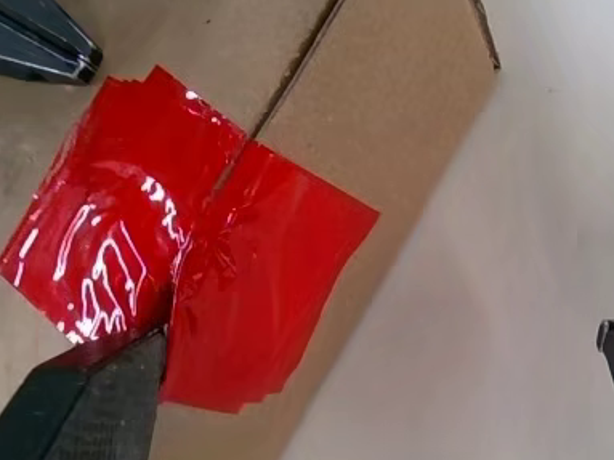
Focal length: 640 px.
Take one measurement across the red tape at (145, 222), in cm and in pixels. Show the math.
True span ≈ 5.6 cm
Opposite edges: (54, 165), (313, 328)
Apparent span = √((313 − 54)² + (328 − 165)²) = 306 px
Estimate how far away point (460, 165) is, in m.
0.155
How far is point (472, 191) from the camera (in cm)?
15.2
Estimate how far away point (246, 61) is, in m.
0.105
